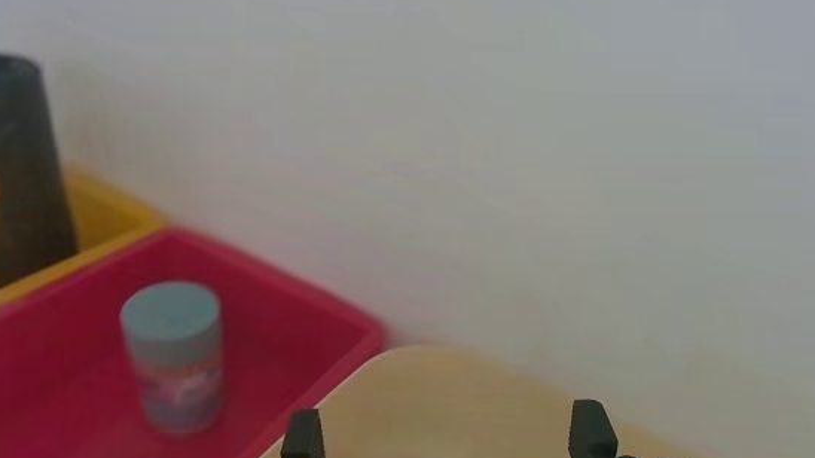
**Question:** I'd like the real length of the jar, please. Measure in inches.
**Answer:** 3.4

**Question:** How far do you reckon the jar at (173, 356) is from the bag at (12, 165), in inches?
**Answer:** 6.5

**Question:** distance camera the jar
Measure in inches.
**Answer:** 11.8

**Question:** How much distance separates the camera from the bag, in inches?
**Answer:** 13.5

